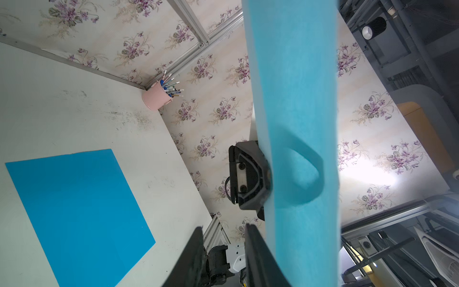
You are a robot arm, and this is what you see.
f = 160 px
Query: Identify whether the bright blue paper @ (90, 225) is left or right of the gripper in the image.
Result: Left.
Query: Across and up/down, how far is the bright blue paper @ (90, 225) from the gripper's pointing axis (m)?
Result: Shift 0.305 metres left and 0.231 metres down.
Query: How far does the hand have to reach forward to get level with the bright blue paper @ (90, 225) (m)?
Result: Close to 0.179 metres.
